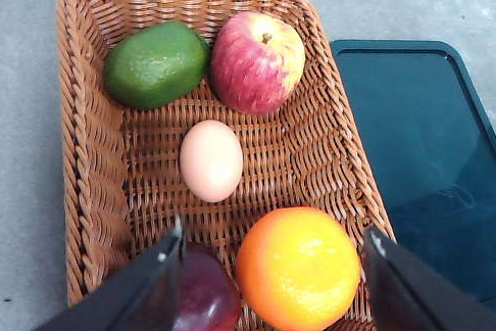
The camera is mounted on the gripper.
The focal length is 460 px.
Question: Tell me how far it is between the red apple at 257,61 and the egg at 211,161. Measure in cm. Return JSON.
Answer: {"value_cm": 7.7}

Question: Please check if the red apple at 257,61's width goes beyond 3.7 centimeters. Return JSON.
Answer: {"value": true}

Question: What's farther from the viewpoint: the egg at 211,161 or the dark red fruit at 201,306? Return JSON.
Answer: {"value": "egg"}

